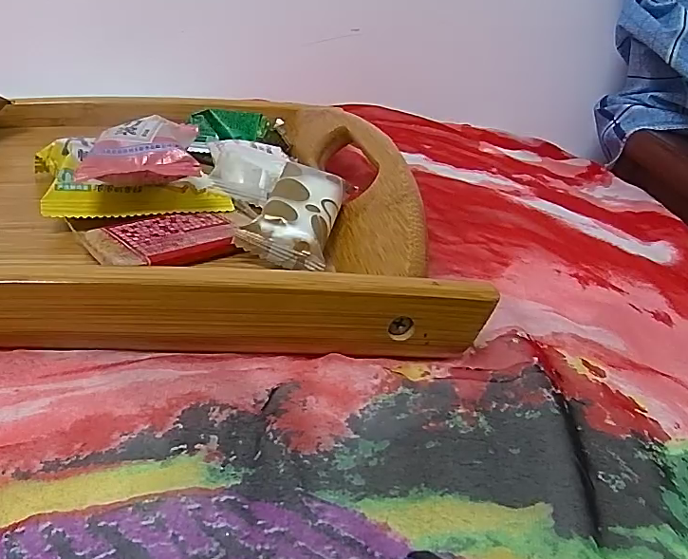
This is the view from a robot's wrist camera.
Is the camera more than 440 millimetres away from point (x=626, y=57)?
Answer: yes
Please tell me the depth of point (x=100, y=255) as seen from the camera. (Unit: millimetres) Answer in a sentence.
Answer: The camera sees point (x=100, y=255) at a depth of 235 millimetres.
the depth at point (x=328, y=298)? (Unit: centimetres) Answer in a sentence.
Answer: Point (x=328, y=298) is at a depth of 21.3 centimetres.
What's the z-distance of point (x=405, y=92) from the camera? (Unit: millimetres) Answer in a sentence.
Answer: Point (x=405, y=92) appears at a camera distance of 651 millimetres.
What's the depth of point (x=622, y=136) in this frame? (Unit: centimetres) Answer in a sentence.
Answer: The distance between the lens and point (x=622, y=136) is 61.4 centimetres.
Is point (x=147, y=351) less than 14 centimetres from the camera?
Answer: no
